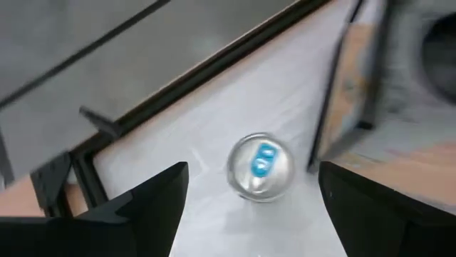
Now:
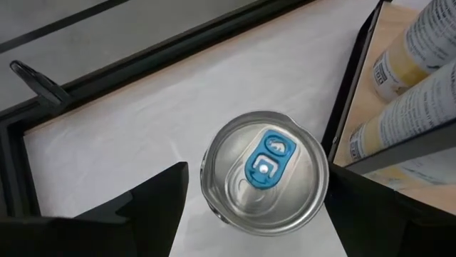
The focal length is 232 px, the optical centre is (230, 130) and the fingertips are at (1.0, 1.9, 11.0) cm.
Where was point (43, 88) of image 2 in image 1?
[103, 124]
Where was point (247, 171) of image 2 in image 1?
[252, 168]
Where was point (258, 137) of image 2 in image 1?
[257, 148]
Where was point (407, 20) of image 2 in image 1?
[365, 37]
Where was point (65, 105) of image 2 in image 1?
[120, 134]
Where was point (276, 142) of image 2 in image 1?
[266, 149]
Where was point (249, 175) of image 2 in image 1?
[253, 171]
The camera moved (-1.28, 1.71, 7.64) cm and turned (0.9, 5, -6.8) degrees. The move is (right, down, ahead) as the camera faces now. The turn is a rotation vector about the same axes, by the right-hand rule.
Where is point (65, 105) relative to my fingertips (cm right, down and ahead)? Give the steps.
In image 1: (120, 134)
Lens distortion: small
With the camera's turn undone = (120, 134) rotated by (-0.9, -5, 6.8) degrees = (94, 123)
Parallax in x = 94 - 65 = 29 px
Pixels from centre = 94 - 230 = -136 px
Depth = (focal length · move right - pixels from centre · move ahead) / parallax = (232 · (-1.28) - (-136) · 7.64) / 29 = (-296.96 - (-1039.04)) / 29 = 742.08 / 29 = 25.6 cm
Right of the camera ≈ -18.4 cm
Down from the camera ≈ -2.8 cm
Offset = (right, down, depth) - fingertips = (-18.4, -2.8, 25.6) - (1.0, 1.9, 11.0) = (-19.4, -4.7, 14.6) cm
If I closed now, would that point be between the fingertips? no
